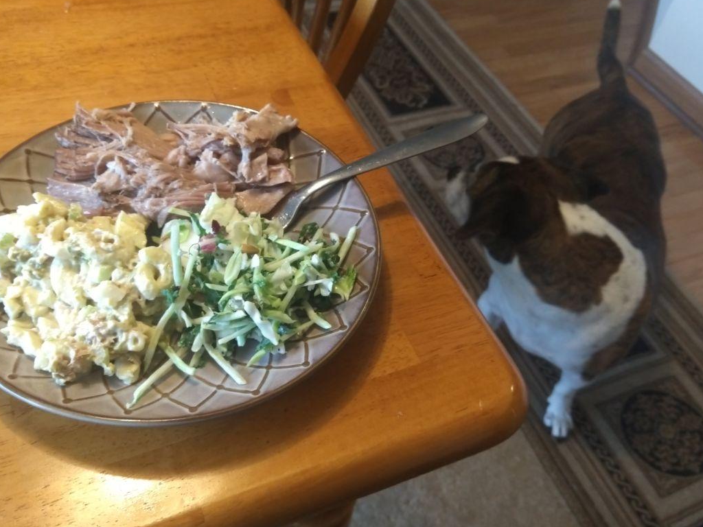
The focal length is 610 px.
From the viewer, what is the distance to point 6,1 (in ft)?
2.77

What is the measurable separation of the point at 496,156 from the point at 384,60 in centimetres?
58

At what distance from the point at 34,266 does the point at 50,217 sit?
5cm

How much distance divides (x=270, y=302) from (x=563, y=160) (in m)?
1.08

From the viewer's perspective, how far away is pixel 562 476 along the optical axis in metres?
1.28

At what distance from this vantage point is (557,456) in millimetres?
1305

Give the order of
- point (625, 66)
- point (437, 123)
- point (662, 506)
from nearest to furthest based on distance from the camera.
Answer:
point (662, 506)
point (437, 123)
point (625, 66)

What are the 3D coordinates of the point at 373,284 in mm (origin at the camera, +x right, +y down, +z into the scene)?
(19, 19, 548)

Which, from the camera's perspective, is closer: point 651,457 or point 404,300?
point 404,300

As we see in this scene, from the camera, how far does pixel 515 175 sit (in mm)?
1091

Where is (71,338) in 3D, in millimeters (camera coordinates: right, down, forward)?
(-222, 60, 481)

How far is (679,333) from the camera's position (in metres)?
1.52

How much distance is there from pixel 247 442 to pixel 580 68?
2200 mm

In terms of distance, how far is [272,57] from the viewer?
32.2 inches

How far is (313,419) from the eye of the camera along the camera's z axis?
1.64 feet

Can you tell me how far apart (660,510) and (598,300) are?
1.61ft

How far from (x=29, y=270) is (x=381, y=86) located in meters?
1.71

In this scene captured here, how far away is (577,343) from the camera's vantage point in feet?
3.86

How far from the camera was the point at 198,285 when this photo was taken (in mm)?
540

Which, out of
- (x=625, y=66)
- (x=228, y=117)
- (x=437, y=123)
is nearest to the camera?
(x=228, y=117)

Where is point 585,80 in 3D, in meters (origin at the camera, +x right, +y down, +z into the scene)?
(0.85, -0.66, 2.24)

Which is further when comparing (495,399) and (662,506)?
(662,506)

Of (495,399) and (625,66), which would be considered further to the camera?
(625,66)
